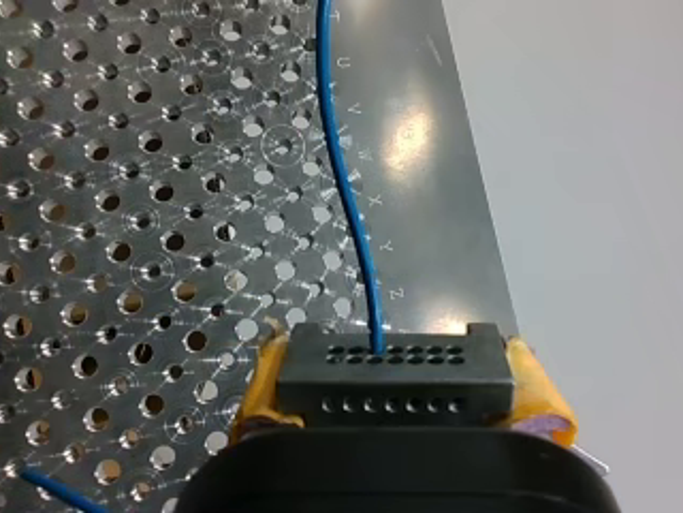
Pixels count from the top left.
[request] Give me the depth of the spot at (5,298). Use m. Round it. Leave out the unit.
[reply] 0.25
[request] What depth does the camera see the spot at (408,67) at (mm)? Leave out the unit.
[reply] 279
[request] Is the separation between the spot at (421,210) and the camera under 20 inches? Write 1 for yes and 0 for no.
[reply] 1
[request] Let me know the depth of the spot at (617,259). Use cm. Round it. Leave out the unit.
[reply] 30
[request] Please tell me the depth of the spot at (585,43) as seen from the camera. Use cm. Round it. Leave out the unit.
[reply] 31
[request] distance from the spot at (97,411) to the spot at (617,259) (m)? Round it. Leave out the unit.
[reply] 0.23
